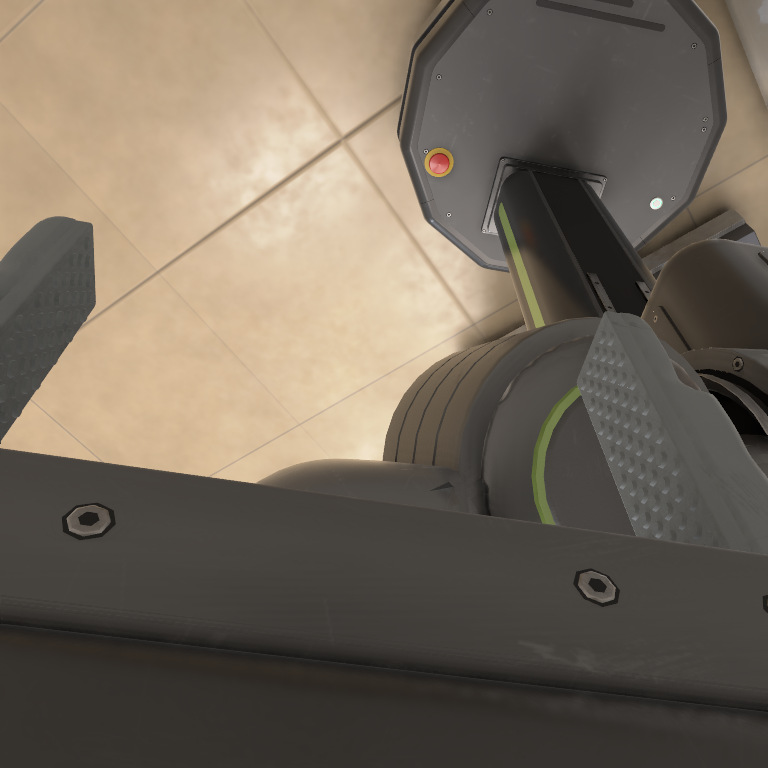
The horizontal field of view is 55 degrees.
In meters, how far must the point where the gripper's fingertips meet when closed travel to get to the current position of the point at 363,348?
1.53

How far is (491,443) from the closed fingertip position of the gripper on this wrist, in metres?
0.07

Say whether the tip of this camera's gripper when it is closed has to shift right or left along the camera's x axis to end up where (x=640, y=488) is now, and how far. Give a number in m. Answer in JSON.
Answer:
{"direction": "right", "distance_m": 0.054}

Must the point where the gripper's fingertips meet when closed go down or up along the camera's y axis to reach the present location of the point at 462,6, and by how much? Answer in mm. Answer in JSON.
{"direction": "up", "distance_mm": 539}

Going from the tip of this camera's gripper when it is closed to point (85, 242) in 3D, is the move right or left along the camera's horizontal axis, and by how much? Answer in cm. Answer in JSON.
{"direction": "left", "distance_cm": 5.3}

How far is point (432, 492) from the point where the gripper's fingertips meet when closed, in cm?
7.0

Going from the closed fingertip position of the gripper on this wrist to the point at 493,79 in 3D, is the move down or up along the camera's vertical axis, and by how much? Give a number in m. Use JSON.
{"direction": "up", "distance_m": 0.451}

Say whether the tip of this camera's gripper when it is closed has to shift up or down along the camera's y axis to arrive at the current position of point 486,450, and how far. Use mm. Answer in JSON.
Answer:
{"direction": "down", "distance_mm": 37}

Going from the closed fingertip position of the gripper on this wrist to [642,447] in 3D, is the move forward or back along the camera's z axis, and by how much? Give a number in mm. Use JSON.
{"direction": "back", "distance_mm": 28}

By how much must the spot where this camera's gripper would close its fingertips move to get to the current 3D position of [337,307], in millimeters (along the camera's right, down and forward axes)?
(-97, -154, 1473)

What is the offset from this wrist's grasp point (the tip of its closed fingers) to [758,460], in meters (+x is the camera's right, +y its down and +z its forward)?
(0.128, 0.042, 0.072)

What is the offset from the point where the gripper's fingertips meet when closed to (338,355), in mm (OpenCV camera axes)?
(-99, -49, 1542)

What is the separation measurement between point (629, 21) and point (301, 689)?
1.22m

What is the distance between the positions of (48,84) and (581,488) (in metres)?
1.49

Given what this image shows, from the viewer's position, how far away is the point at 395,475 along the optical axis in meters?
0.21

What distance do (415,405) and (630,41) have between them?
1.03m

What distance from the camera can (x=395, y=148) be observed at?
4.725 ft

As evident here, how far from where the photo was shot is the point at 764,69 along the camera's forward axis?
1286 millimetres

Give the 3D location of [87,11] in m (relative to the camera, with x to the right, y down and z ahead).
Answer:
(-0.534, -0.671, 1.315)

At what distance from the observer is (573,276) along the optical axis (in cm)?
84.3
